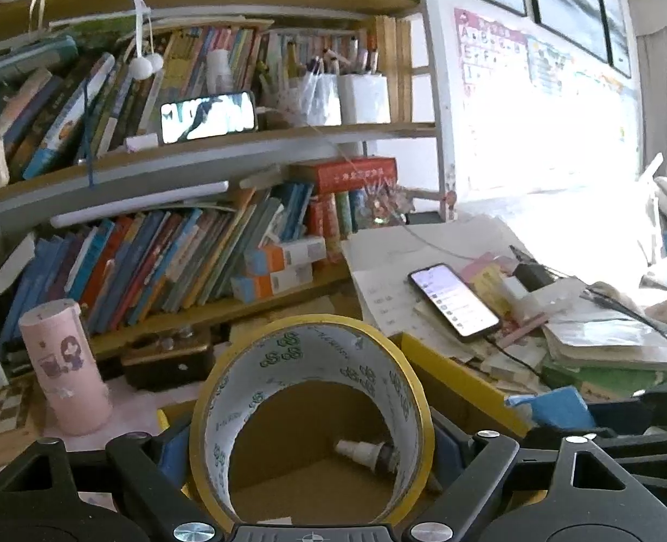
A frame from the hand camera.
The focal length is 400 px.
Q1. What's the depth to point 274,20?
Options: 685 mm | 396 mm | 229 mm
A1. 685 mm

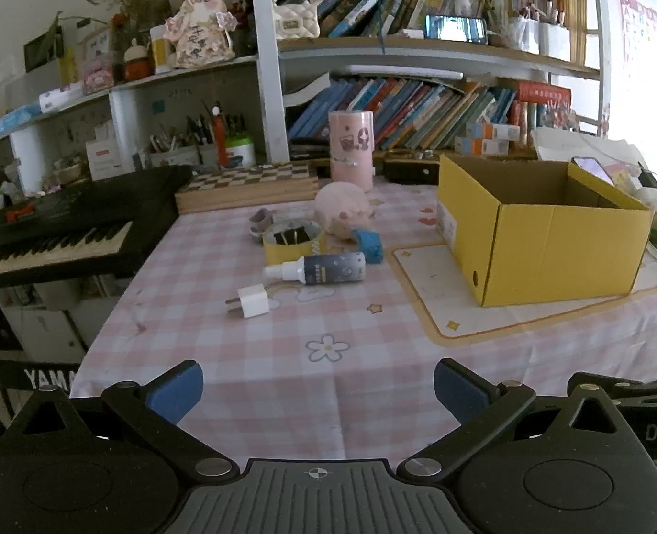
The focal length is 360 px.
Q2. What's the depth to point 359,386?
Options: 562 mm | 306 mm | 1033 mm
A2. 306 mm

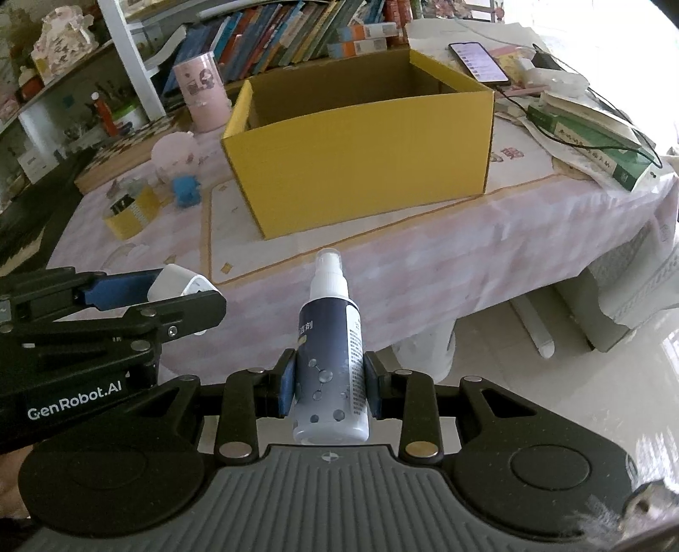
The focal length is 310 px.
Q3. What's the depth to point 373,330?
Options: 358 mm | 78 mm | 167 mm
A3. 358 mm

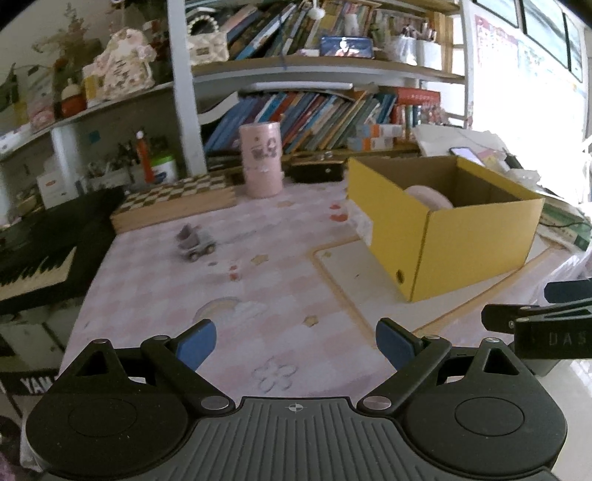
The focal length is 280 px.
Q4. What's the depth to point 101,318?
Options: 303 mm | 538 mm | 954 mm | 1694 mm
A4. 303 mm

